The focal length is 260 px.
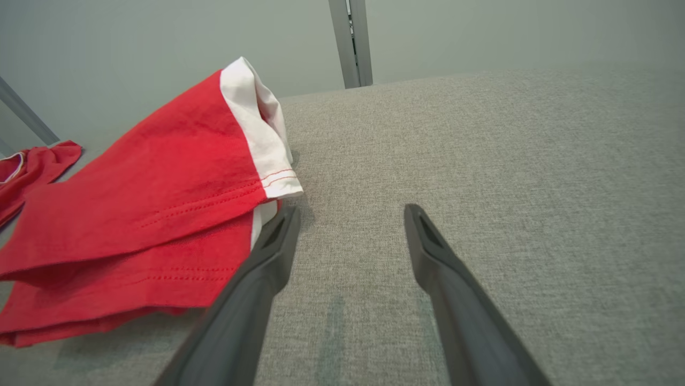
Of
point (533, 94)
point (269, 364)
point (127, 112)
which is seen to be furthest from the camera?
point (127, 112)

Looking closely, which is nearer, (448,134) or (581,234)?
(581,234)

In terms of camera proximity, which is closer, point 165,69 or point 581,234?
point 581,234

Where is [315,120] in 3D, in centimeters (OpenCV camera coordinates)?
(-2.7, -7.1, 26.4)

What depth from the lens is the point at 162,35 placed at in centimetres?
52.5

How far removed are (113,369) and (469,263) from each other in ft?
0.622

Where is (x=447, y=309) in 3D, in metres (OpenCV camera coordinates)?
(0.028, 0.031, 0.070)

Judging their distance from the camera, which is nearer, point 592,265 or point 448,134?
point 592,265

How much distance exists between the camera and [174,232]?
0.457 feet

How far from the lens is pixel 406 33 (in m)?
0.526

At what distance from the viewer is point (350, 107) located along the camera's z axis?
0.275 m

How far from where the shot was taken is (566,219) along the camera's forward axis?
5.56 inches

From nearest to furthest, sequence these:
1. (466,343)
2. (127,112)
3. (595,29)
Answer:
(466,343) < (595,29) < (127,112)

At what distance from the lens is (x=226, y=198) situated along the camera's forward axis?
0.145m

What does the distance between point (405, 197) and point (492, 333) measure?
112 mm

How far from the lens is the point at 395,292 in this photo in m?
0.131

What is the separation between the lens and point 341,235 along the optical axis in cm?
15.7

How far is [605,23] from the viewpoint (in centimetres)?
45.5

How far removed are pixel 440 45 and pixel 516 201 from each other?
19.55 inches

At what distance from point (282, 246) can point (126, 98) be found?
2.575 ft

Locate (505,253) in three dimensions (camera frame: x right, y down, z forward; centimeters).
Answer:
(8.3, 3.1, 13.4)

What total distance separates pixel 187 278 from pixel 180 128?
0.090m
